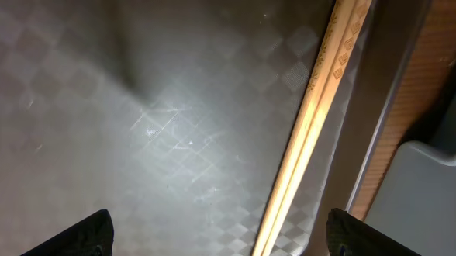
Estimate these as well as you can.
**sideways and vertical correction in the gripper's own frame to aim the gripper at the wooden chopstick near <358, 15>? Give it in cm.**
It's 6.6cm right and 7.5cm up in the gripper's frame.

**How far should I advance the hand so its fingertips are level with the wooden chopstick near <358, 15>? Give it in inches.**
2.2in ahead.

